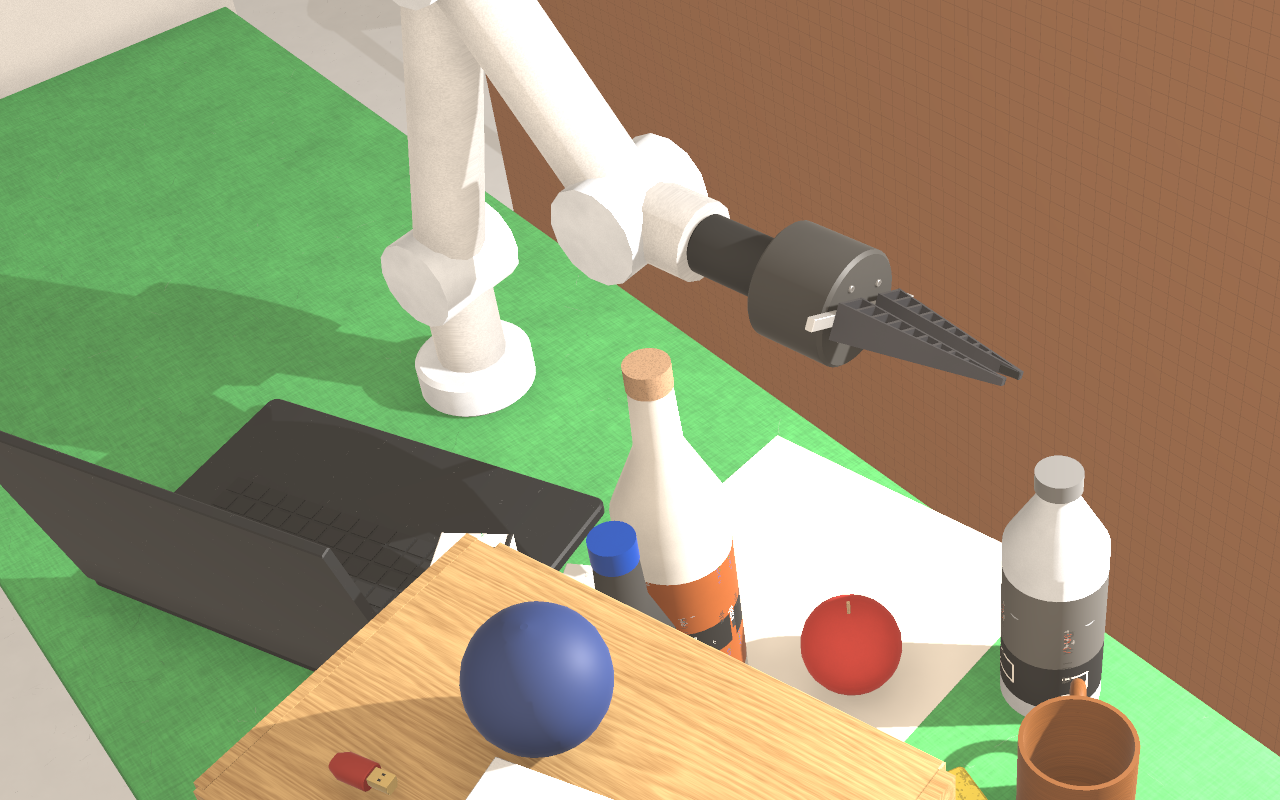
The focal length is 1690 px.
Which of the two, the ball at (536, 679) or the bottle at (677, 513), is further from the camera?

The bottle.

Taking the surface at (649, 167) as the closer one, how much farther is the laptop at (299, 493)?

0.200 metres.

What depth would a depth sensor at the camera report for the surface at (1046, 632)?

1.087 metres.

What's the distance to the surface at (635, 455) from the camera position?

1.047 metres.

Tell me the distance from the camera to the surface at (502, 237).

1.408 metres.

